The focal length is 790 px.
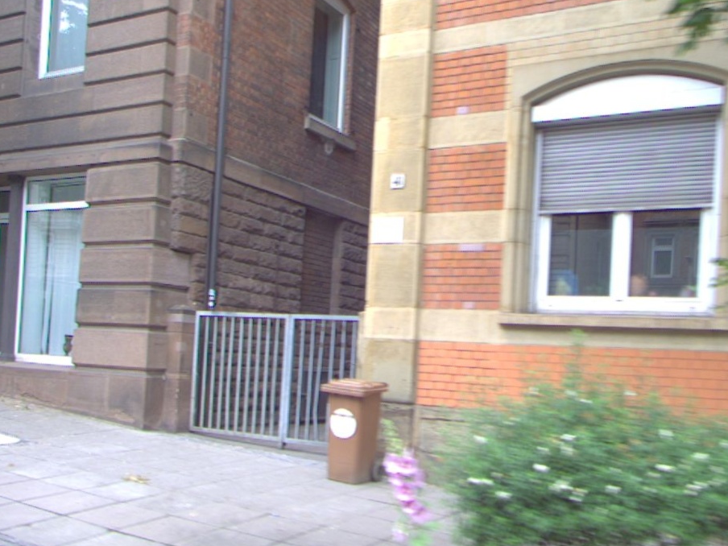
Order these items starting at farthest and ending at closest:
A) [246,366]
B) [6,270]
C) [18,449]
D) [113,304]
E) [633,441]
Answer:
1. [6,270]
2. [246,366]
3. [113,304]
4. [18,449]
5. [633,441]

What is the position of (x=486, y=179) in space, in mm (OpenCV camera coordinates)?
(1181, -852, 7650)

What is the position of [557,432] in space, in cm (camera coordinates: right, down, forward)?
(97, 77, 389)

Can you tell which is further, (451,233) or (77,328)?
(77,328)

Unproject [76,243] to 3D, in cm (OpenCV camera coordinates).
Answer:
(-400, -37, 1151)

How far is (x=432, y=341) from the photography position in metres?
7.76

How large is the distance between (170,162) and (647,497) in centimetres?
780

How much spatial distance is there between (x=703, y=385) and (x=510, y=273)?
1972 millimetres

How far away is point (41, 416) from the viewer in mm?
9701

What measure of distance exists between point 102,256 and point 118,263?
1.08ft

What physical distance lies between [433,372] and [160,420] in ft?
12.1

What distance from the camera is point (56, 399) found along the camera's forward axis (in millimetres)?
10186

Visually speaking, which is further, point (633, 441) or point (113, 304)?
point (113, 304)

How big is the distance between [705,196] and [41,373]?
816cm

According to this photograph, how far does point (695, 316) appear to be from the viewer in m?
6.69

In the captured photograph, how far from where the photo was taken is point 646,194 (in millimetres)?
7029

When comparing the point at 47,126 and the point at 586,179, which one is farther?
the point at 47,126

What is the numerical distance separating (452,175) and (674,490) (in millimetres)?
4902

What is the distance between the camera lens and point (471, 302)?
7578 millimetres

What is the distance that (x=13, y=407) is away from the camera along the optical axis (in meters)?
10.1

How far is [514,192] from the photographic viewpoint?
7425mm

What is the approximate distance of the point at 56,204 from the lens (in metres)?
11.1

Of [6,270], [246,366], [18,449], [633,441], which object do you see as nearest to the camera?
[633,441]
